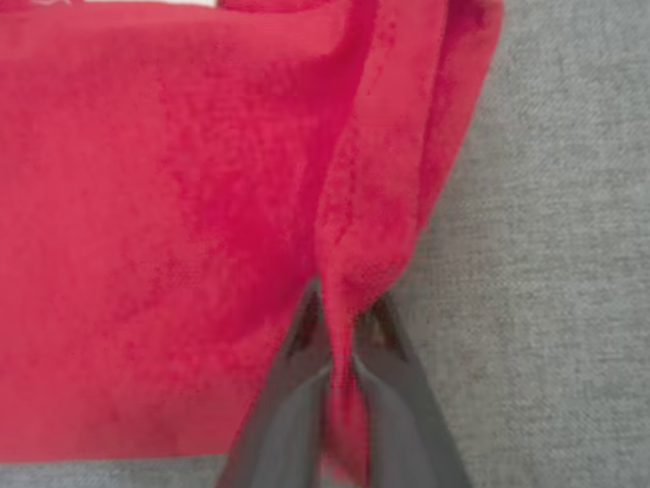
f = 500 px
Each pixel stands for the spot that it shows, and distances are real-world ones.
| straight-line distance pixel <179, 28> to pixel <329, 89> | 3cm |
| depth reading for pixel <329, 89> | 10cm |
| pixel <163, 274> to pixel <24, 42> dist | 6cm |
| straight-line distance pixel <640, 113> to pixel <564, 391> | 6cm |
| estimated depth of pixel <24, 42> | 11cm |
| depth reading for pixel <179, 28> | 10cm |
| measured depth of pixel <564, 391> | 9cm |
